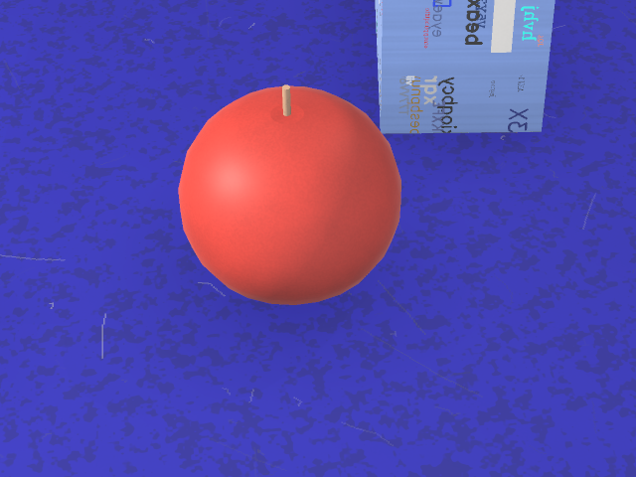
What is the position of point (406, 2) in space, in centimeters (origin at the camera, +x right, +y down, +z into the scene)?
(3.1, -8.3, 52.3)

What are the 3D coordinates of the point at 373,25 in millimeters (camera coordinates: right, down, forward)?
(23, -89, 618)

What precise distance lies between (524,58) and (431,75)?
0.034m

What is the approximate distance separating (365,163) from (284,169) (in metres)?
0.027

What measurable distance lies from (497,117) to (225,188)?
14.3 cm

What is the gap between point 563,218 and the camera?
0.525 metres

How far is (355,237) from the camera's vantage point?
18.06 inches

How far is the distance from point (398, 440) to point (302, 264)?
0.061 m

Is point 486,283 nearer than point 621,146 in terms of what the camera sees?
Yes

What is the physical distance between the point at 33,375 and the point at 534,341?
162 millimetres

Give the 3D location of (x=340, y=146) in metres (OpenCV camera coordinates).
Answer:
(0.007, -0.028, 0.457)

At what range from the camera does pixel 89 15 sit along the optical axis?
0.627 meters

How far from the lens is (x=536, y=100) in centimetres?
55.1

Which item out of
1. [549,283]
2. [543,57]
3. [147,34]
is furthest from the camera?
[147,34]

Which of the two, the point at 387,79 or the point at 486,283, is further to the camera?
the point at 387,79

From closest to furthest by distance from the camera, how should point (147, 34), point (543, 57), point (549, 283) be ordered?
point (549, 283)
point (543, 57)
point (147, 34)

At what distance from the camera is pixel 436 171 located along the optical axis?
54.6 centimetres

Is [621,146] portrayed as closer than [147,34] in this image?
Yes

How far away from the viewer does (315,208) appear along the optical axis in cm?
45.0

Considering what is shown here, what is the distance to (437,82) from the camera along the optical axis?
54.6 centimetres

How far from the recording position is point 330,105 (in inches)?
18.46

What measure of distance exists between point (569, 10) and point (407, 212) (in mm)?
148

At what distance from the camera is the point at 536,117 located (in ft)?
1.826
